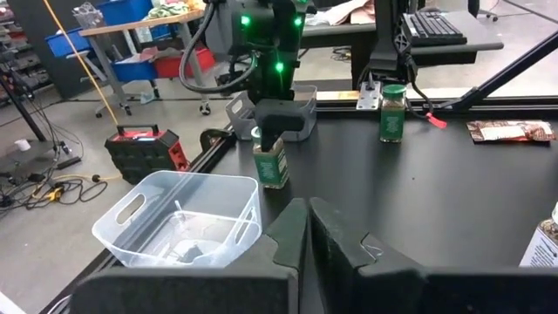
**Quick one: depth of the spot at x=194, y=242? (in meters)**
0.43 m

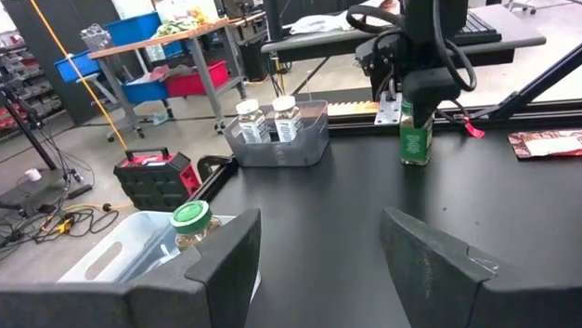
**Quick one: depth of the spot at x=117, y=219? (in meters)**
2.20 m

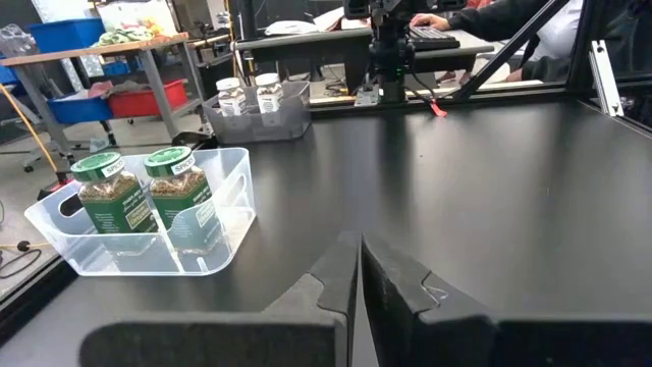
**Quick one: depth of the spot at x=476, y=39? (in meters)**
1.05 m

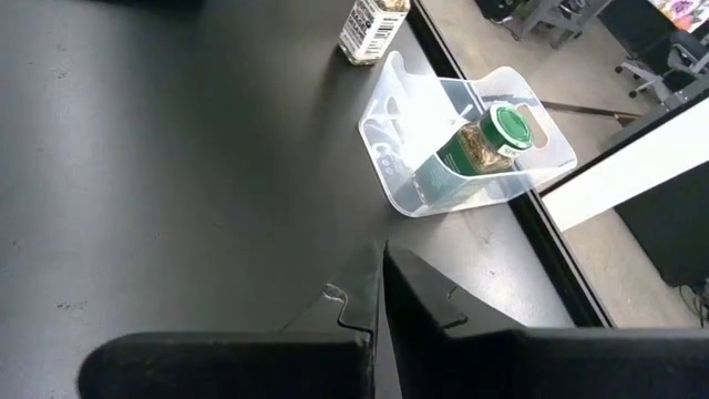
**Quick one: depth of the spot at x=589, y=40? (in meters)**
3.94 m

